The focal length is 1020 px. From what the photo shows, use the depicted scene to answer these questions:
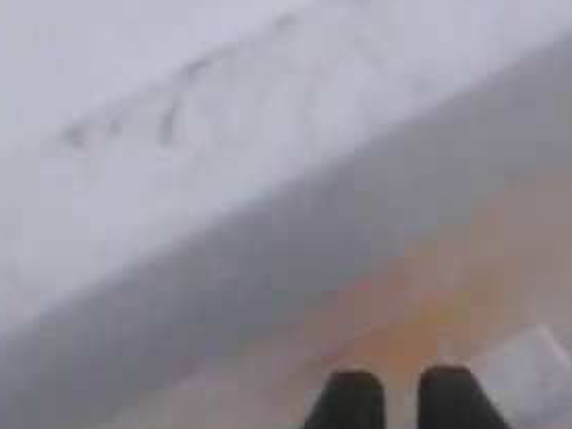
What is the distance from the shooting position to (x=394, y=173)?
101mm

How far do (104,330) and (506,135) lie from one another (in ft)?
0.145

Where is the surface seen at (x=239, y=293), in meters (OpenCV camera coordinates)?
(-0.005, 0.008, 0.103)

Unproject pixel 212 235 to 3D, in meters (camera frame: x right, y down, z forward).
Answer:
(-0.007, 0.002, 0.097)

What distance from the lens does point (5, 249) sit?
10.0 centimetres

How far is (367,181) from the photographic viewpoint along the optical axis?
10.0 centimetres

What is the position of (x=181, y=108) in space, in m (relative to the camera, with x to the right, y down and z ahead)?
(-0.011, -0.011, 0.105)

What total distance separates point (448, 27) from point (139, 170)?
0.034m

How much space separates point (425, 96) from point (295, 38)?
17mm

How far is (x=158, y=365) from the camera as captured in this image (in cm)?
10.5

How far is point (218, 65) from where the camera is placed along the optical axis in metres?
0.108

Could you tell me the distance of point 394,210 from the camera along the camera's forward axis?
10.4 cm

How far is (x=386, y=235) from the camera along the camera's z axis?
0.349 ft

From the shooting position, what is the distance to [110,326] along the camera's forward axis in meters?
0.099

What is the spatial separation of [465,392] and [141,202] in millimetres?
38

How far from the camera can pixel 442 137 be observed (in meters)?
0.100

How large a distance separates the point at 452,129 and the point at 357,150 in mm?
10
